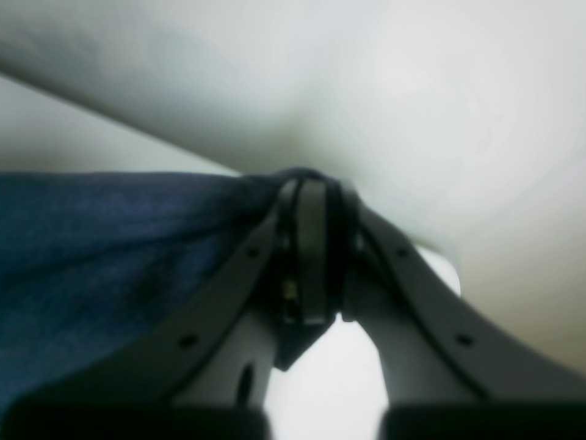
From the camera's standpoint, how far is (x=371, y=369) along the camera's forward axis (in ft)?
1.53

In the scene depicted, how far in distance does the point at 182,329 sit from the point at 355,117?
489mm

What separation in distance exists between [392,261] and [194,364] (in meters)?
0.05

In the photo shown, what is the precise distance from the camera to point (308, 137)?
556mm

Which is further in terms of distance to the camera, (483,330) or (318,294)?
(318,294)

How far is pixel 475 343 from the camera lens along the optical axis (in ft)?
0.18

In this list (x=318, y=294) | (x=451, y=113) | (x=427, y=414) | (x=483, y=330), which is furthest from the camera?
(x=451, y=113)

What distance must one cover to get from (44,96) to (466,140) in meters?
0.63

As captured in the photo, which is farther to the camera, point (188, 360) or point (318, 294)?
point (318, 294)

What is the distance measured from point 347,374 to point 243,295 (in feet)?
1.43

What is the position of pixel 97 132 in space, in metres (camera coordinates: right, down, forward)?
(-0.286, -0.129, 0.526)

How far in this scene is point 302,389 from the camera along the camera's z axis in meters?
0.43

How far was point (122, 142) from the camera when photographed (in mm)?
530

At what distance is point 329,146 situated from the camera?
1.835 feet

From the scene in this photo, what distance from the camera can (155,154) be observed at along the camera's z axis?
21.21 inches

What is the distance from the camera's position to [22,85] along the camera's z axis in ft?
1.73

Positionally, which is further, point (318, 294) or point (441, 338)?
point (318, 294)

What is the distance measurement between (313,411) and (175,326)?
416 millimetres

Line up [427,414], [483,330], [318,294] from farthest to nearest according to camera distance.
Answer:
[318,294] → [483,330] → [427,414]

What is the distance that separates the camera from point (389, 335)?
7.7 cm

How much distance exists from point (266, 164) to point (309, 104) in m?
0.16

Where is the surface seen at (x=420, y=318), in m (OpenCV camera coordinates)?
(0.024, 0.018, 0.061)

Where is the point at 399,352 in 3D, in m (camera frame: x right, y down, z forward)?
(0.024, 0.029, 0.072)
